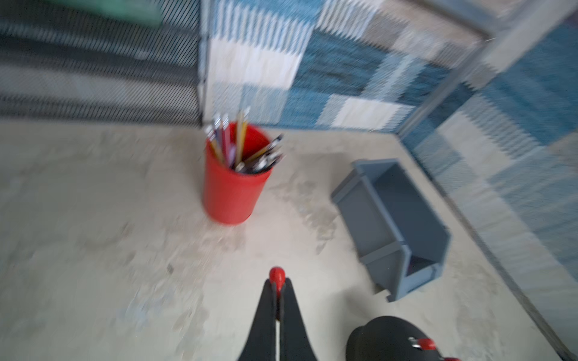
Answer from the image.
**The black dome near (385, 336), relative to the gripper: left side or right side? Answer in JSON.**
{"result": "right"}

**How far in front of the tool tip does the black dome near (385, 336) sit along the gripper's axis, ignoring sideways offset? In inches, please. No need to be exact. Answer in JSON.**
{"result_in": 4}

